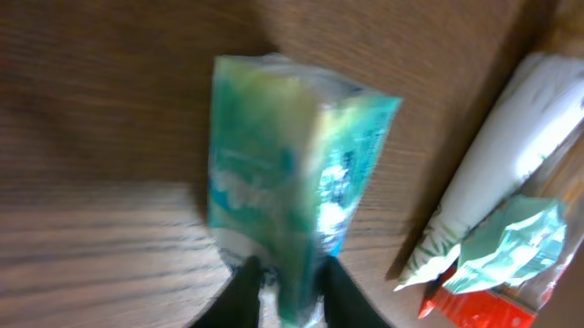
### Vertically, in the gripper's view, how far is the wrapper at pixel (301, 122) from the jaws' center line (mm)?
51 up

### Sideways, where's the wrapper at pixel (301, 122) compared to the fingertips (mm)?
3 to the right

